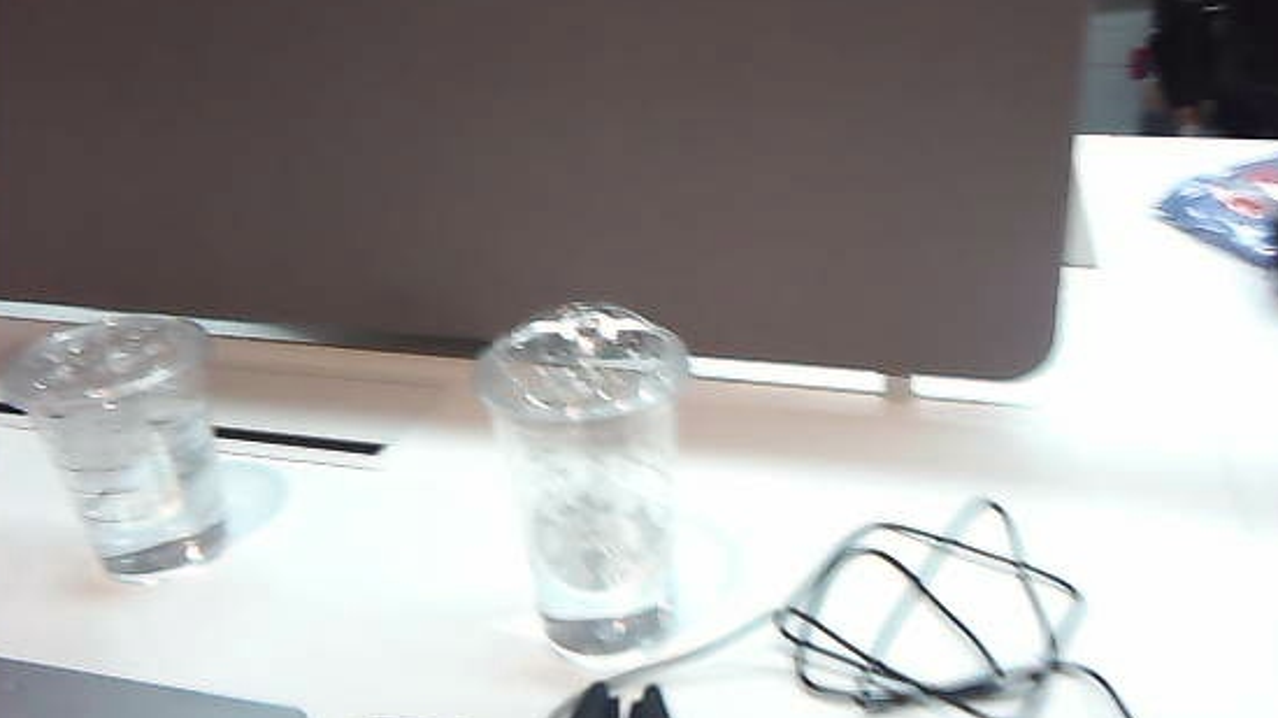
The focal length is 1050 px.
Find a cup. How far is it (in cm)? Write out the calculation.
Pixel: (108, 391)
Endpoints: (100, 320), (128, 574)
Apparent size = √((128 − 100)² + (574 − 320)²) = 256 px
Real size ≈ 13.6 cm
Distance = focal length × real size ÷ apparent size = 1050 × 13.6 ÷ 256 = 55.8 cm
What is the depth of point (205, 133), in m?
0.750
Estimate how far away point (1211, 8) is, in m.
3.243
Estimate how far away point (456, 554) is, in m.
0.583
